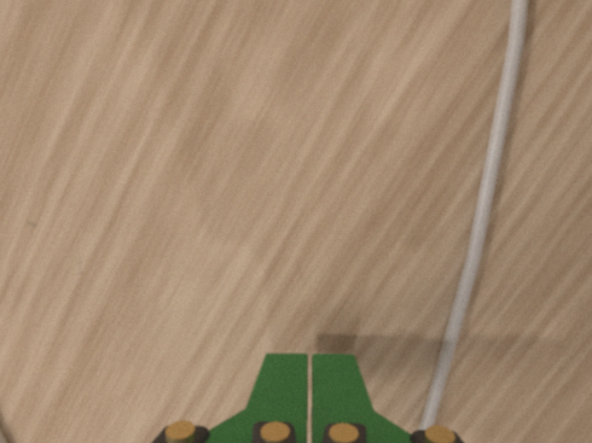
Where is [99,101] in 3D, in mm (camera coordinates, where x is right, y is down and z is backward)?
(-42, -26, -109)

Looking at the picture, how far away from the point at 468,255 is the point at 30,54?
104 mm

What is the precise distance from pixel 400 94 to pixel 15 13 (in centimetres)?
8.2

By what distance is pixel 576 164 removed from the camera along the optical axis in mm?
107

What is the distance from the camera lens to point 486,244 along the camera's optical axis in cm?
11.2

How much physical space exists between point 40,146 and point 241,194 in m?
0.046

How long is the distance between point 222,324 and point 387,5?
0.079 meters

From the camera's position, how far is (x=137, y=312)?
0.121 metres

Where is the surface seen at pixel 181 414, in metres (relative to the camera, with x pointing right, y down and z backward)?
(-0.029, 0.049, -0.127)

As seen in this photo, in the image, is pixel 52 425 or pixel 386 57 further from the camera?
pixel 52 425

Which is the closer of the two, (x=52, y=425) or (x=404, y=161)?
(x=404, y=161)

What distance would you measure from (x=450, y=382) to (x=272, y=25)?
91 millimetres

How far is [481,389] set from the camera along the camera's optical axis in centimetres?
12.1

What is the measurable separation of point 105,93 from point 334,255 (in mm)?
61

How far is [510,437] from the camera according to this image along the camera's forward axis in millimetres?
124

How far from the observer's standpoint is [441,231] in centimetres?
11.2

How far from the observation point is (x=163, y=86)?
0.353ft

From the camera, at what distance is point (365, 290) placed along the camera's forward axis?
11.6 centimetres

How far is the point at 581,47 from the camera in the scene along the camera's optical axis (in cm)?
10.2

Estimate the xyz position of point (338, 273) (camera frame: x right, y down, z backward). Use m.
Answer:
(0.010, 0.012, -0.116)
